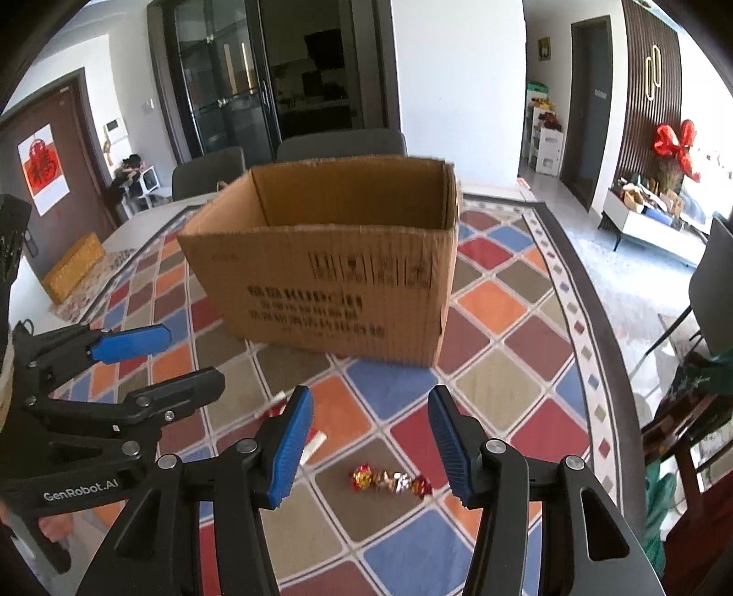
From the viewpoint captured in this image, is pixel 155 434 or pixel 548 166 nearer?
pixel 155 434

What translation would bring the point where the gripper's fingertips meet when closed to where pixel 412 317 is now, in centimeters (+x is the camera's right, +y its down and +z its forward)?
(3.1, -3.5, 7.9)

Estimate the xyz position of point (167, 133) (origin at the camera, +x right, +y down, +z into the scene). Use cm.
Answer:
(-140.3, -126.2, 126.0)

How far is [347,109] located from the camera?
263.7 centimetres

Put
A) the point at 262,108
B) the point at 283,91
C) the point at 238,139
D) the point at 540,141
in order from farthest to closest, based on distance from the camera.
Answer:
the point at 283,91, the point at 540,141, the point at 238,139, the point at 262,108

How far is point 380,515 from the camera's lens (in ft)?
0.577

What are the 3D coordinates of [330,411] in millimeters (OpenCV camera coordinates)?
(-36, 86, 242)

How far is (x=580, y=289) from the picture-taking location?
31.5cm

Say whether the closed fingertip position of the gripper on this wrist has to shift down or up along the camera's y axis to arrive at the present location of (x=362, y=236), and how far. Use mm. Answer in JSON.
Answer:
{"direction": "up", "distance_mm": 83}

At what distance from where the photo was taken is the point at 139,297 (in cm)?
40.0

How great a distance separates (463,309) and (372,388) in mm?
140

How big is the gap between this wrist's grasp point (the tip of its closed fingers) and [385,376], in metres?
0.136

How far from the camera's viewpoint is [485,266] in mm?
361

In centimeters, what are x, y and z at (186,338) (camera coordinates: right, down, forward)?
(-24.4, 3.0, 31.9)

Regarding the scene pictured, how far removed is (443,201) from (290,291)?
0.177 m

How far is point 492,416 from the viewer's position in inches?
8.77

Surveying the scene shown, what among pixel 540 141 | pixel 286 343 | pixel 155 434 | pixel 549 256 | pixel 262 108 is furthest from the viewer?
pixel 540 141

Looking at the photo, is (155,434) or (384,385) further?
(384,385)

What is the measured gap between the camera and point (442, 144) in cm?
115.8

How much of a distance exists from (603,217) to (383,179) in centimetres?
251.9

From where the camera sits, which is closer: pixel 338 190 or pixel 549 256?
pixel 338 190

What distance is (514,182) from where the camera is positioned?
3.963ft

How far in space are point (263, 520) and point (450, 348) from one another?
9.37 inches

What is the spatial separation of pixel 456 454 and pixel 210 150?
2185 millimetres

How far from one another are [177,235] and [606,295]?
6.283 feet

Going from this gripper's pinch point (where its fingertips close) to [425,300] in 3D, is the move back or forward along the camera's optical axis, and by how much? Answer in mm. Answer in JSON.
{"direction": "forward", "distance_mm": 63}

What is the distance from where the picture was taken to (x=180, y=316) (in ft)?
1.150
